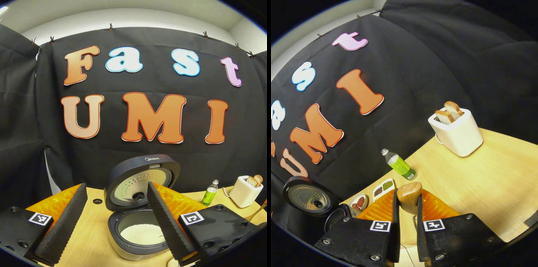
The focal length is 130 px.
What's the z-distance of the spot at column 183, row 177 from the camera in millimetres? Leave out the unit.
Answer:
755
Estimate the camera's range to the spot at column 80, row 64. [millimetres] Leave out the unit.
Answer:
727
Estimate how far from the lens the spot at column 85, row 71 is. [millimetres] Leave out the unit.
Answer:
735
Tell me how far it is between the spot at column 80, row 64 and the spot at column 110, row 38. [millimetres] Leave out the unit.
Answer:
318
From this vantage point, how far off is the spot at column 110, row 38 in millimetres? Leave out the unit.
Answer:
676
